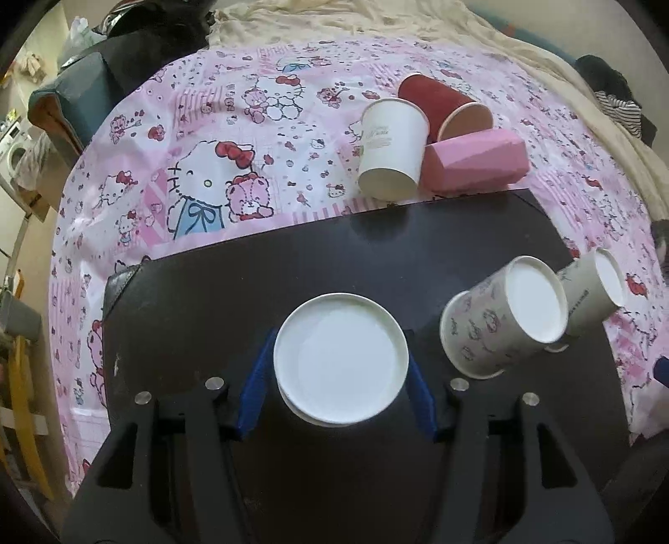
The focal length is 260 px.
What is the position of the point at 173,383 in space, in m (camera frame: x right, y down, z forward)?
(-0.116, 0.082, 0.143)

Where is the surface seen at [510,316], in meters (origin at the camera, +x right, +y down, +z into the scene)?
(0.088, 0.024, 0.106)

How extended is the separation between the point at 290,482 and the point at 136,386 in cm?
13.3

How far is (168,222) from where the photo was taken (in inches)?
8.04

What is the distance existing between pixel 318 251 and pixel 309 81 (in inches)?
12.72

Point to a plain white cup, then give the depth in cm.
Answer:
[393,148], 19.1 cm

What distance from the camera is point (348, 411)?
84 millimetres

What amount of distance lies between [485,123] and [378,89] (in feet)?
0.626

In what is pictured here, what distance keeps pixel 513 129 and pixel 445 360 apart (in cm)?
39.5

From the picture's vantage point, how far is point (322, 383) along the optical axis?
0.089m

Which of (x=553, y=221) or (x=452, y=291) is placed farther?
(x=553, y=221)

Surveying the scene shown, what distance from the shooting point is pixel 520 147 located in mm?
206

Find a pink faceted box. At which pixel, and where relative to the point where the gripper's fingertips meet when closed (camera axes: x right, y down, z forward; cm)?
(474,161), offset (13.5, -13.8, 7.9)

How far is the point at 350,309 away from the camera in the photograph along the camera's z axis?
0.343 ft

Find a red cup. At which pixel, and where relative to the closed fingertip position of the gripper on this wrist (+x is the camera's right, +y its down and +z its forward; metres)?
[443,104], offset (0.121, -0.219, 0.100)

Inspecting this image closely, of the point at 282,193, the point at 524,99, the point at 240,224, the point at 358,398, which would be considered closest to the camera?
the point at 358,398

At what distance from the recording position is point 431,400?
6.9cm

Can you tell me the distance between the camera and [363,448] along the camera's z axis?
133 mm

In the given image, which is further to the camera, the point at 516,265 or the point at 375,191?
the point at 375,191

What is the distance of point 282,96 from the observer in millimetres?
322
